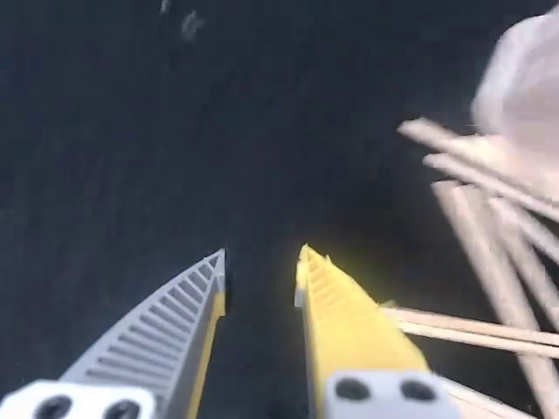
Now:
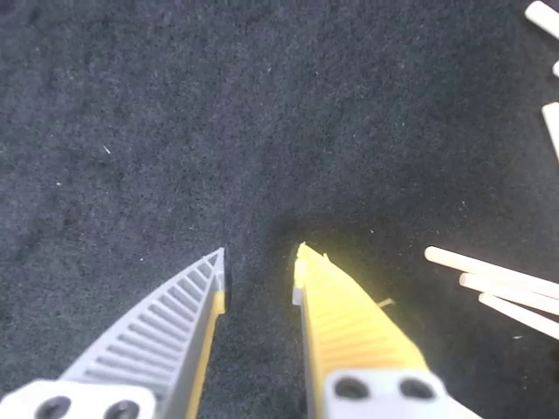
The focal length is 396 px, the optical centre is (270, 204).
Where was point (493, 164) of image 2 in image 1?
[402, 230]
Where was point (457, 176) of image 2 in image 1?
[379, 240]
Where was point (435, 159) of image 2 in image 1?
[363, 229]
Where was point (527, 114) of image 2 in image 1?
[420, 197]
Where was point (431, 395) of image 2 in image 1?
on the gripper
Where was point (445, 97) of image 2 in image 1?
[365, 189]
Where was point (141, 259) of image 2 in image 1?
hidden
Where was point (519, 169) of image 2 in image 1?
[420, 233]
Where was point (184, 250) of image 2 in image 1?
hidden
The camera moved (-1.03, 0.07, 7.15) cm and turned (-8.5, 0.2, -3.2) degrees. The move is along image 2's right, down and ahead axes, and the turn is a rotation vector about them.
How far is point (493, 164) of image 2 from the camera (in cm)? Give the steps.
Same point in image 1: (402, 230)
Lens distortion: small
Without the rotation = (402, 230) rotated by (8.5, -0.2, 3.2) degrees = (400, 178)
Shift in x = 400 - 493 = -93 px
Pixels from centre = 400 - 270 = 130 px
Depth = (focal length × move right - pixels from centre × move ahead) / shift = (396 × (-1.03) - 130 × 7.15) / (-93) = (-407.88 - 929.5) / (-93) = -1337.38 / (-93) = 14.4 cm
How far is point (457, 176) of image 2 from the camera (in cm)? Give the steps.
Same point in image 1: (379, 240)
Lens distortion: small
Without the rotation = (379, 240) rotated by (8.5, -0.2, 3.2) degrees = (377, 187)
Shift in x = 377 - 457 = -80 px
Pixels from centre = 377 - 270 = 107 px
Depth = (focal length × move right - pixels from centre × move ahead) / shift = (396 × (-1.03) - 107 × 7.15) / (-80) = (-407.88 - 765.05) / (-80) = -1172.93 / (-80) = 14.7 cm
